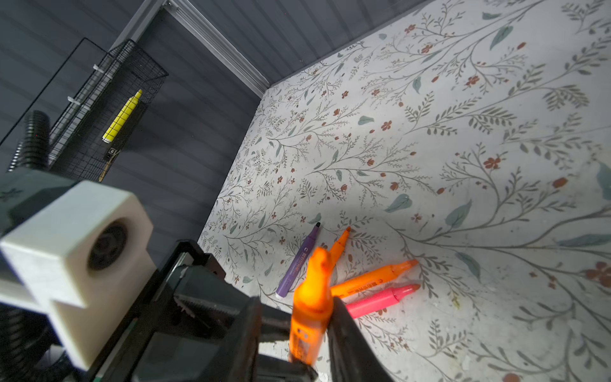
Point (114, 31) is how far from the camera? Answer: 54.1 cm.
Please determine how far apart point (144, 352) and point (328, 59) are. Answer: 60.1 cm.
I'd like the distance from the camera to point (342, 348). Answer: 6.8 cm.
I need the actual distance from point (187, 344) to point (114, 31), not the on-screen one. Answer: 73.8 cm.
